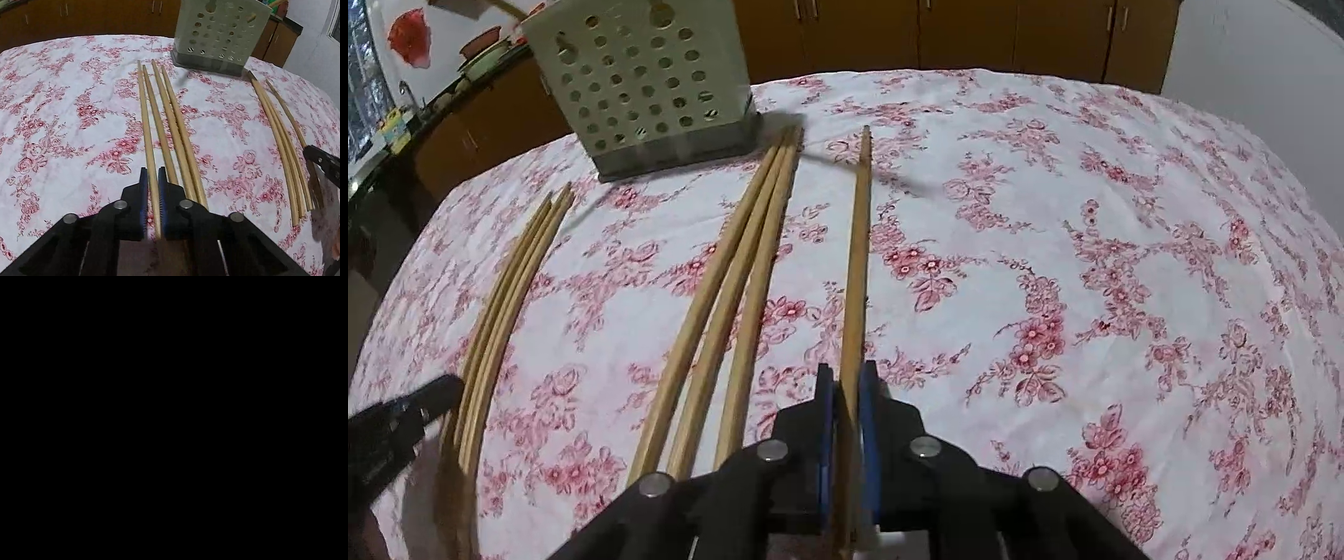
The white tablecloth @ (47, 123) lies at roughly 0.137 metres from the camera.
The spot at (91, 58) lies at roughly 0.220 metres from the camera.
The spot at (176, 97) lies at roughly 0.198 metres from the camera.
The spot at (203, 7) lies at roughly 0.161 metres from the camera.
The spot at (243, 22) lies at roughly 0.181 metres from the camera.
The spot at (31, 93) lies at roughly 0.155 metres from the camera.
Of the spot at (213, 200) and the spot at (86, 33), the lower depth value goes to the spot at (213, 200).
